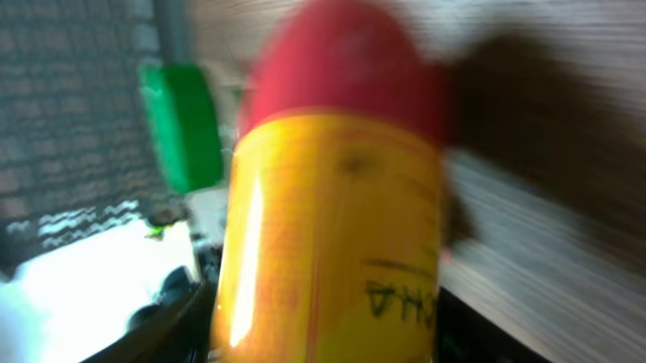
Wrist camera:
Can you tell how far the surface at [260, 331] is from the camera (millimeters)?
around 64 mm

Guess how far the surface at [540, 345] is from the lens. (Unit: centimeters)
around 10.8 cm

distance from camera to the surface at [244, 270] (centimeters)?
around 7.1 cm

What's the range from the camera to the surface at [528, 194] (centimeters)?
around 10.0 cm

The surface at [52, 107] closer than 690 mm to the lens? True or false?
true

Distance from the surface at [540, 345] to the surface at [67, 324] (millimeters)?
around 2865 mm

